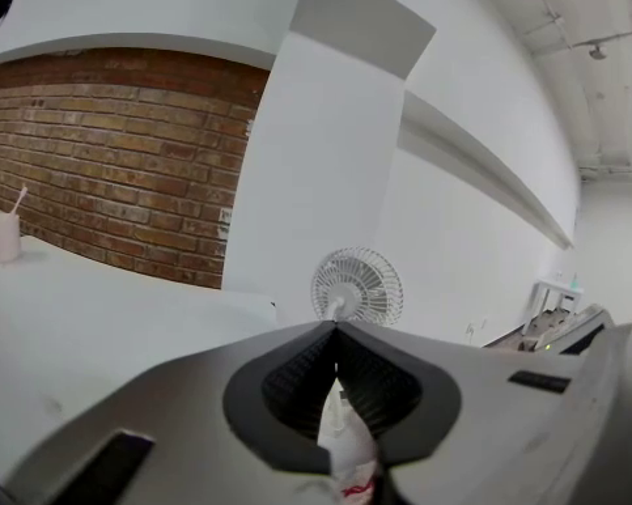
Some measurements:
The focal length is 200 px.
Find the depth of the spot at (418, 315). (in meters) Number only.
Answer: 0.973
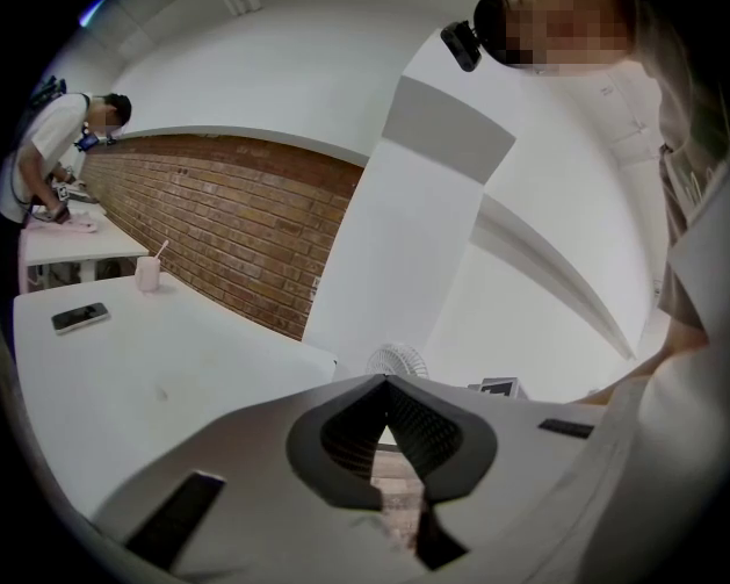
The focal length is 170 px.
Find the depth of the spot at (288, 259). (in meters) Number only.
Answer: 0.714
